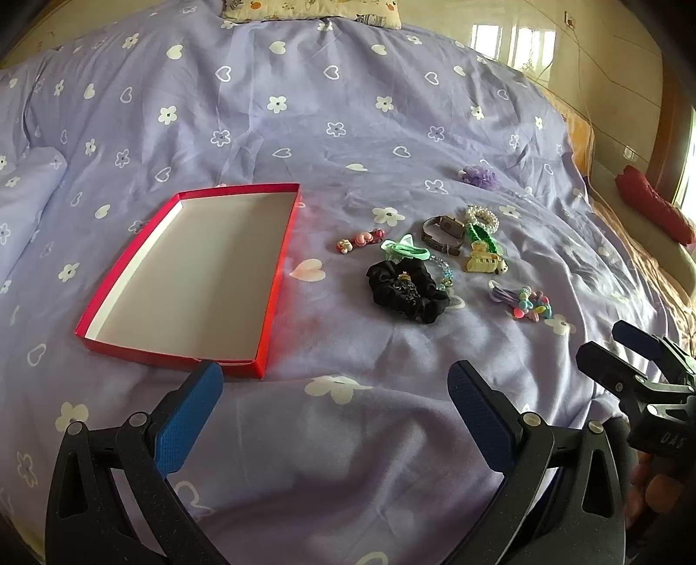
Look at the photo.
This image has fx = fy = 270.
What distance separates point (x=376, y=327) from the camera? Measure in cm. Reply in plain English. Somewhere near 22.1 cm.
Need to know the nearer one: point (x=158, y=243) or point (x=172, y=92). Reply in plain English. Point (x=158, y=243) is closest.
please estimate depth for point (x=453, y=122)
Measure in cm. Reply in plain English. About 51.7 cm from the camera.
